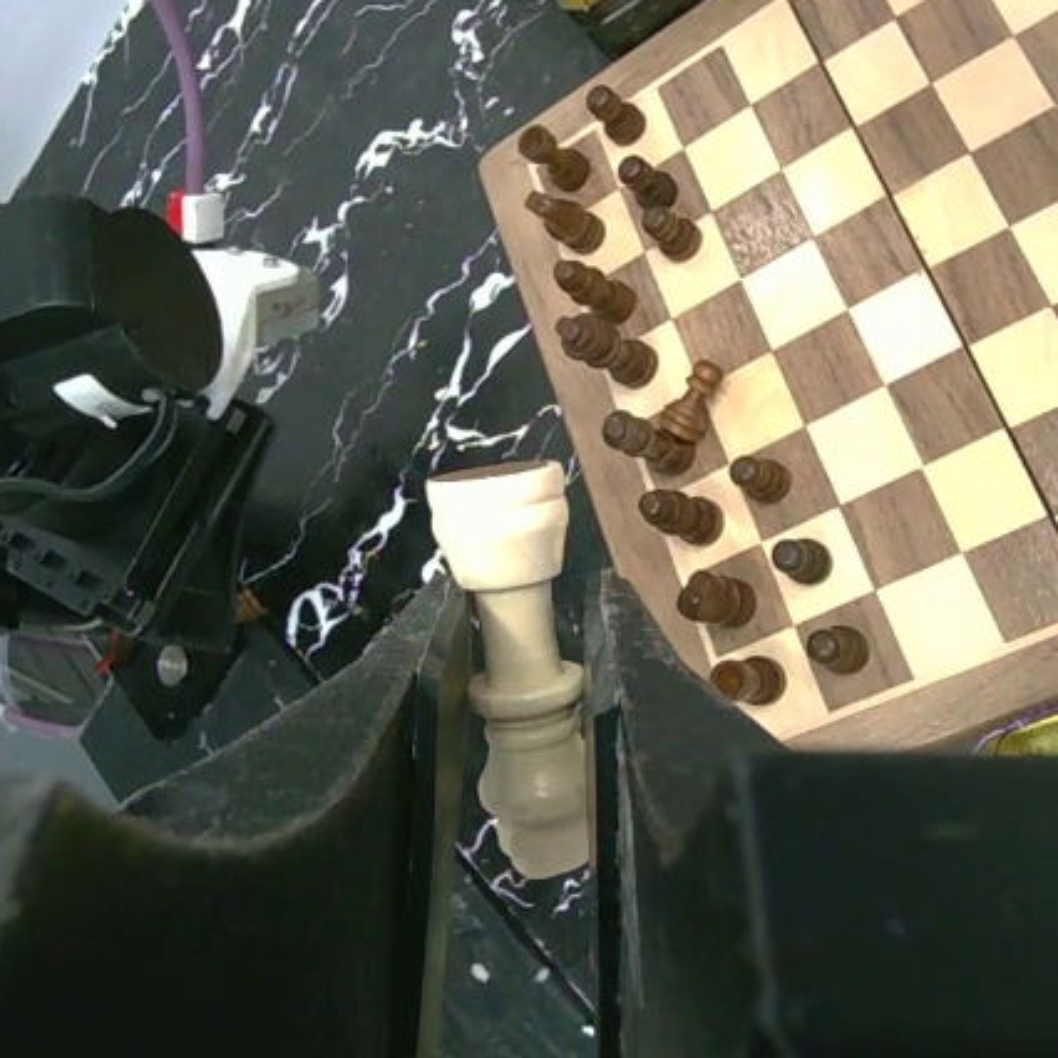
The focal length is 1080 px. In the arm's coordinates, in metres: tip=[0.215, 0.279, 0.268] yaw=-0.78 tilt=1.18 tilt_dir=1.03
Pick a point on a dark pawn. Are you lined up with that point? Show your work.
Dark pawn: at (679, 512)
Going straight down, the gripper lands at: (906, 676)
Error right in the image ≈ -0.063 m
Error up in the image ≈ 0.055 m
Image right, in the arm's axes = (cos(yaw), sin(yaw)) = (cos(-0.78), sin(-0.78)) = (0.711, -0.703)
Image up, in the arm's axes = (-sin(yaw), cos(yaw)) = (0.703, 0.711)
Move = error right × image right + error up × image up = -0.063 × (0.711, -0.703) + 0.055 × (0.703, 0.711) = (-0.006, 0.083) m
New position = tip + move = (0.215, 0.279) + (-0.006, 0.083) = (0.209, 0.362) m
Length of the move = √((-0.006)² + 0.083²) = 0.083 m
Lined up (within 0.02 m)? 0.083 ≥ 0.02, so no
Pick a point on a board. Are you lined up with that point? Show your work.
Board: at (1002, 115)
Going straight down, the gripper lands at: (906, 676)
Error right in the image ≈ 0.048 m
Error up in the image ≈ 0.182 m
Image right, in the arm's axes = (cos(yaw), sin(yaw)) = (cos(-0.78), sin(-0.78)) = (0.711, -0.703)
Image up, in the arm's axes = (-sin(yaw), cos(yaw)) = (0.703, 0.711)
Move = error right × image right + error up × image up = 0.048 × (0.711, -0.703) + 0.182 × (0.703, 0.711) = (0.162, 0.096) m
New position = tip + move = (0.215, 0.279) + (0.162, 0.096) = (0.377, 0.375) m
Length of the move = √(0.162² + 0.096²) = 0.188 m
Lined up (within 0.02 m)? 0.188 ≥ 0.02, so no
